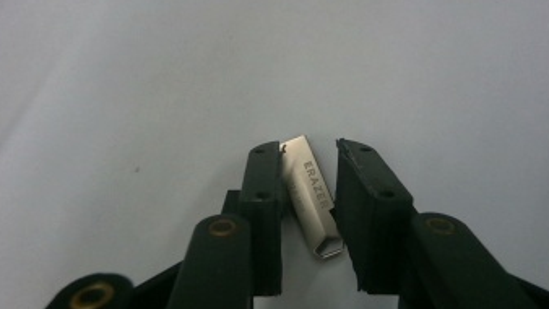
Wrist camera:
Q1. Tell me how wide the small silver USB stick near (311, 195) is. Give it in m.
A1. Approximately 0.010 m

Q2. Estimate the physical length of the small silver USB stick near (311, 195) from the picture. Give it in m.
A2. Approximately 0.039 m

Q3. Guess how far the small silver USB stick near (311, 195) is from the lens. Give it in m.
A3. Approximately 0.094 m

